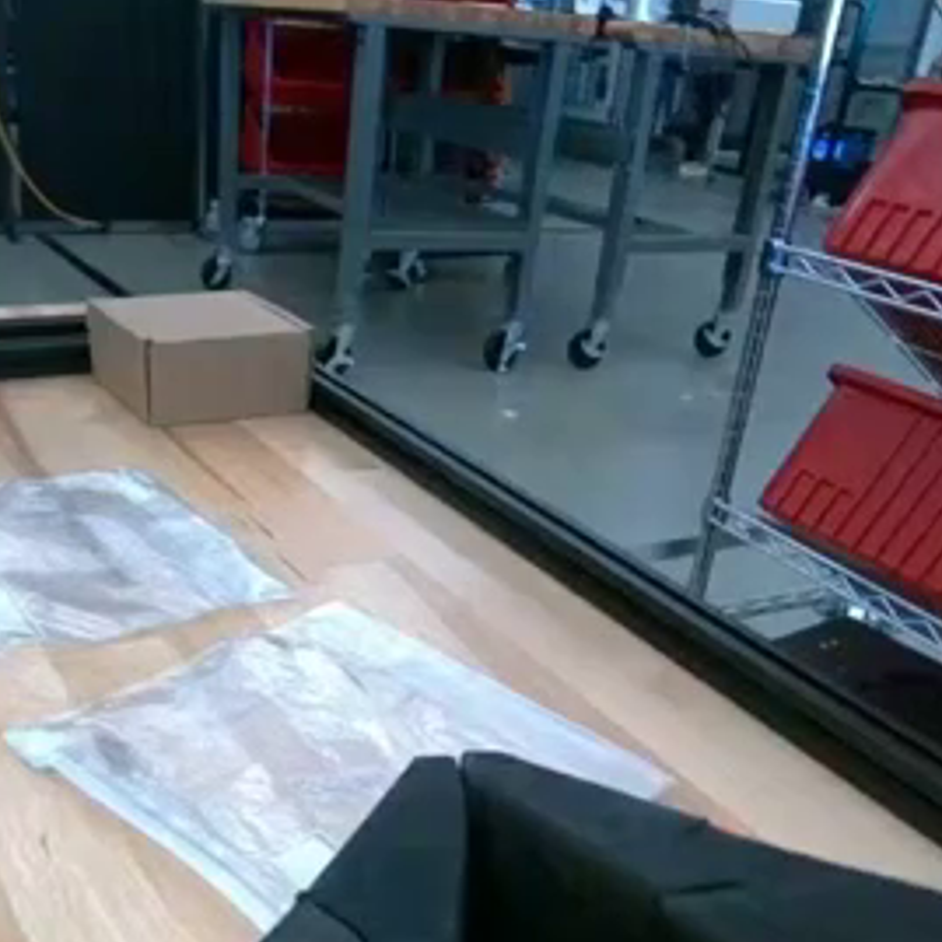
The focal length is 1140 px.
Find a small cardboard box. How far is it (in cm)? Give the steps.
Pixel: (197, 351)
Edge pixels: (94, 365), (311, 351)
Apparent span = √((311 - 94)² + (365 - 351)²) = 217 px
Real span ≈ 13.5 cm
Depth = focal length · real span / apparent span = 1140 · 13.5 / 217 = 70.9 cm
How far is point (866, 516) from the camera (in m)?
1.383
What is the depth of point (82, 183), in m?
3.961
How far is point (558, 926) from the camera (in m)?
0.070
